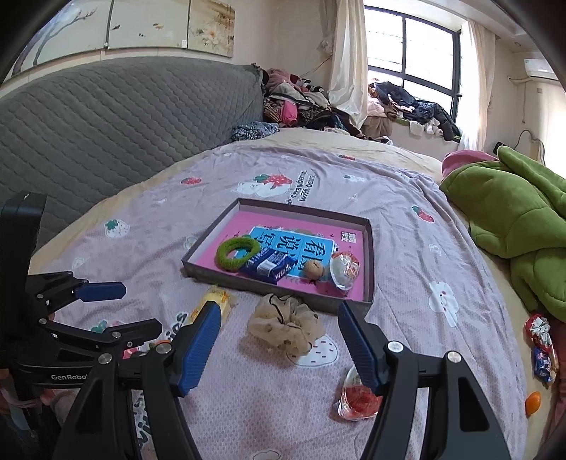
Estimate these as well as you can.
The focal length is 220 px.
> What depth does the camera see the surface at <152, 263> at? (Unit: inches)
14.0 in.
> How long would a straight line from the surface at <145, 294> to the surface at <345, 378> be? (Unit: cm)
31.6 cm.
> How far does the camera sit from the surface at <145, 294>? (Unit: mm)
297 mm.
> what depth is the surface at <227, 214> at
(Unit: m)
0.462 m.
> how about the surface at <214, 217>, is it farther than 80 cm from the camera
No.
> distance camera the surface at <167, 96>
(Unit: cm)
72.4 cm.
